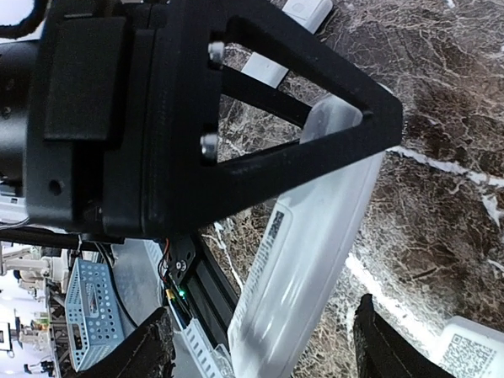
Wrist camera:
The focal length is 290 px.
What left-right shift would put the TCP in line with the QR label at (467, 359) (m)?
0.111 to the right
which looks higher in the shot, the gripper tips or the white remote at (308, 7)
the white remote at (308, 7)
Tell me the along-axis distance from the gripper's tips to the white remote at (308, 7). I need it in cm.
23.1
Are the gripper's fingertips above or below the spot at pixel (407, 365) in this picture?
above
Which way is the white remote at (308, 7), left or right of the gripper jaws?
right
